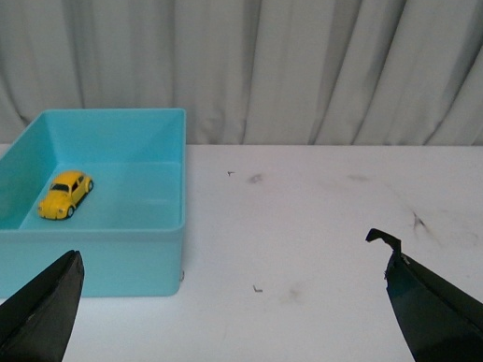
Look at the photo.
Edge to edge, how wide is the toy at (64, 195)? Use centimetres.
about 4.6 centimetres
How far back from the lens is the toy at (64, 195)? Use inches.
about 20.2 inches
